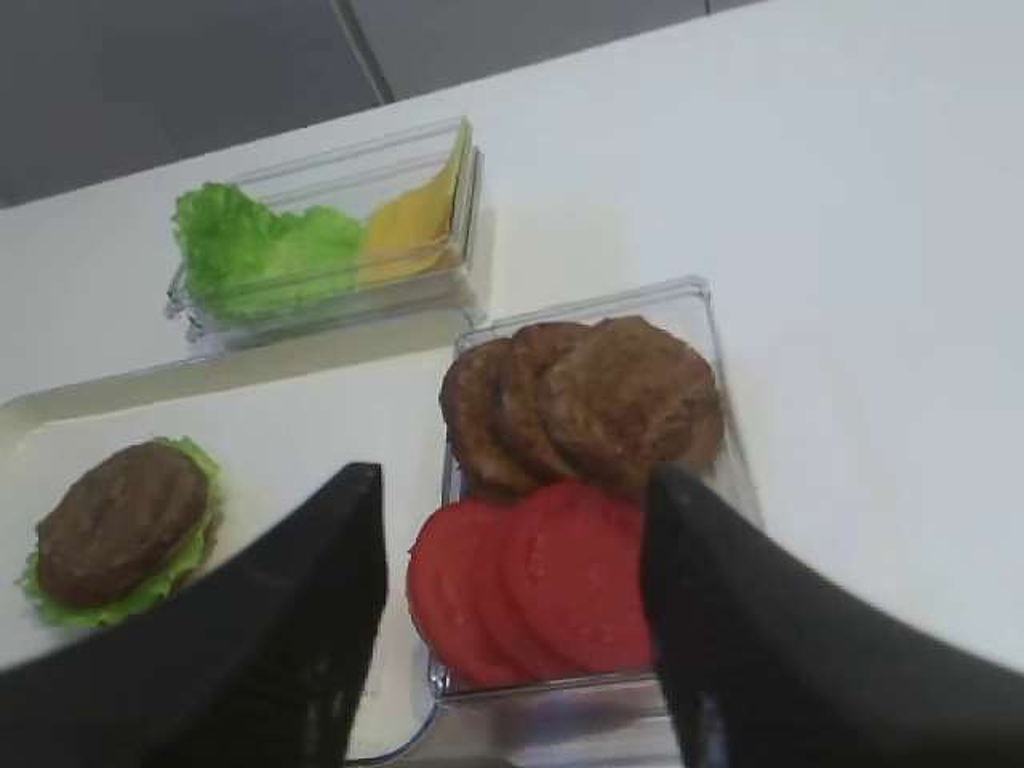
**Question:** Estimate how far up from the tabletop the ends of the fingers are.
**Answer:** ~22.1cm

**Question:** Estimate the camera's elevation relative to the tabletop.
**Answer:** ~32.3cm

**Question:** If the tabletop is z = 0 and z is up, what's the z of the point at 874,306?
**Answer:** ~0.0cm

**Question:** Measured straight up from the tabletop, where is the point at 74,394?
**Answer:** ~1.8cm

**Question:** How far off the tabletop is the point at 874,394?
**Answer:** ~0.0cm

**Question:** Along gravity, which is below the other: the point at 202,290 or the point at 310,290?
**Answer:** the point at 310,290

